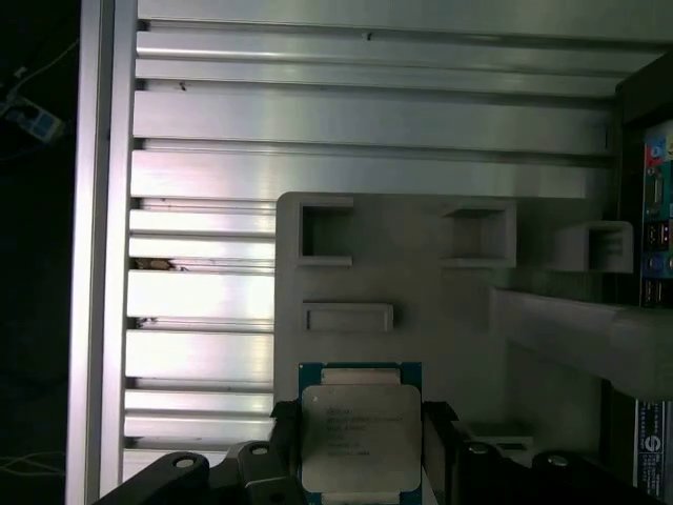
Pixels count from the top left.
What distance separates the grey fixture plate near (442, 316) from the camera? The depth is 0.272 m.
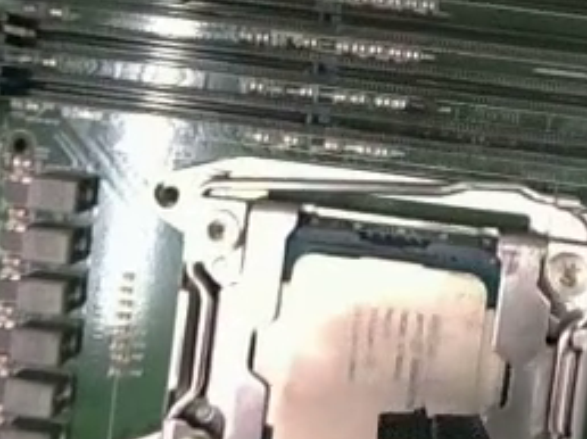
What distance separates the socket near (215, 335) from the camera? The depth is 0.189 m.
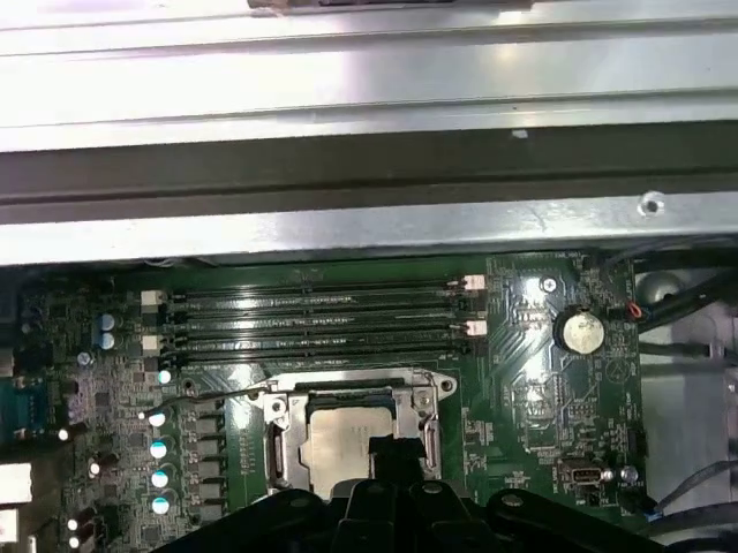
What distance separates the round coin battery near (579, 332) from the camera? The depth is 0.220 m.
